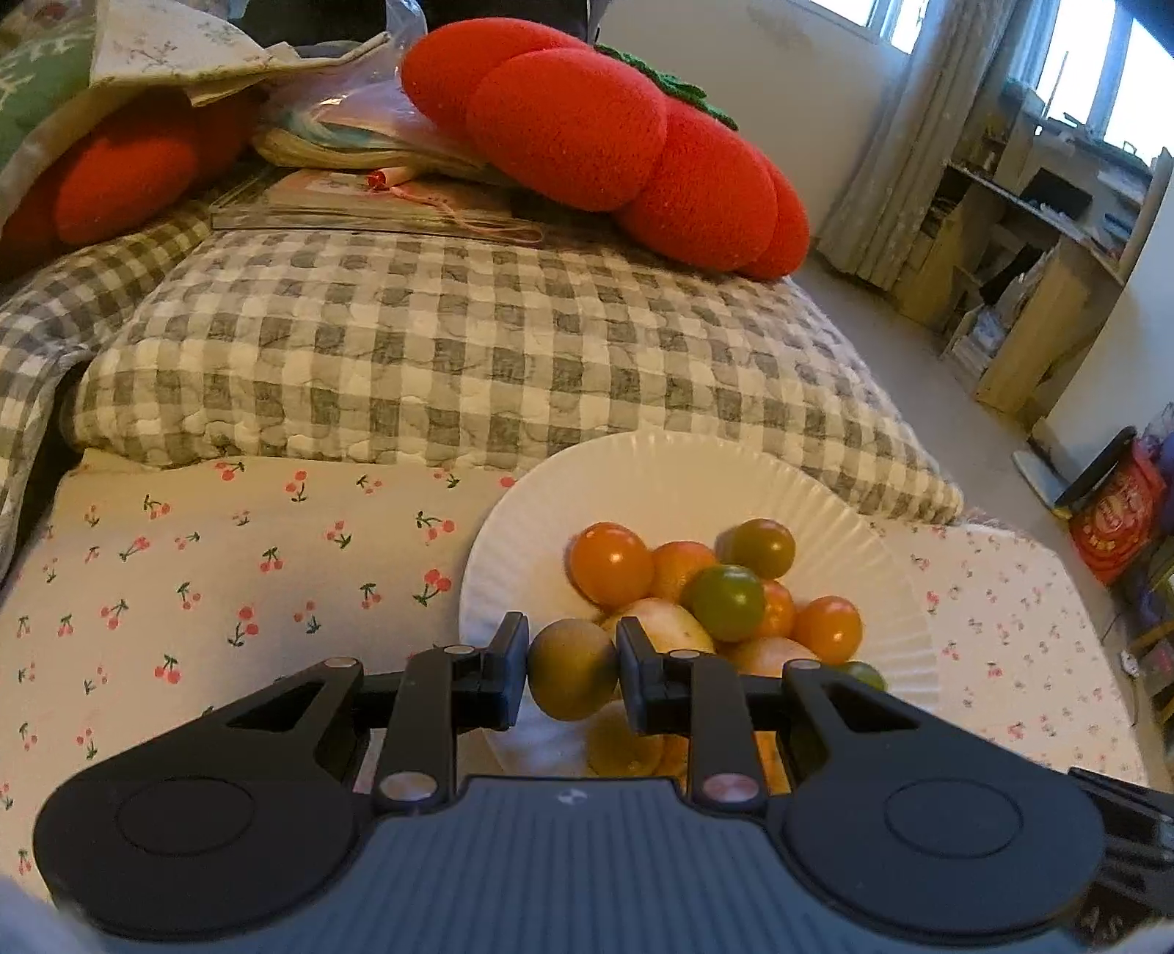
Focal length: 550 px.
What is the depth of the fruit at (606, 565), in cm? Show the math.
Physical size: about 3.2 cm
Edges: (573, 583), (646, 546)
Size in the image = sqrt((646 - 573)^2 + (583 - 546)^2) = 82 px
Depth = focal length * physical size / size in the image = 550 * 3.2 / 82 = 21.5 cm
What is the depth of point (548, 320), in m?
0.279
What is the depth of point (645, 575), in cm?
21.0
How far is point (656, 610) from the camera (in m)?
0.192
